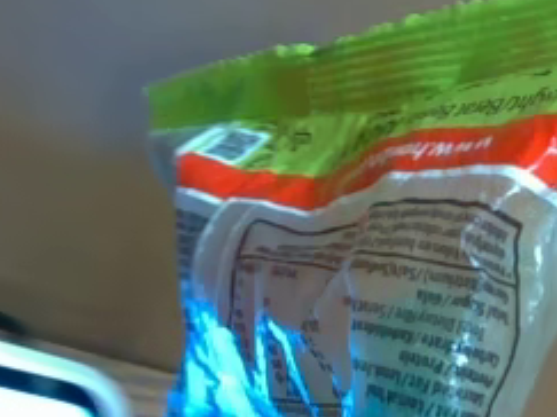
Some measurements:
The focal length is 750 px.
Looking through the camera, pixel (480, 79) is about 10 centimetres away.
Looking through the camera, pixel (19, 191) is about 29 centimetres away.
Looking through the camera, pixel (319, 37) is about 23 centimetres away.
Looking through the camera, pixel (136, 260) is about 32 centimetres away.
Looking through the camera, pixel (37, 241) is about 31 centimetres away.
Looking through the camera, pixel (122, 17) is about 23 centimetres away.
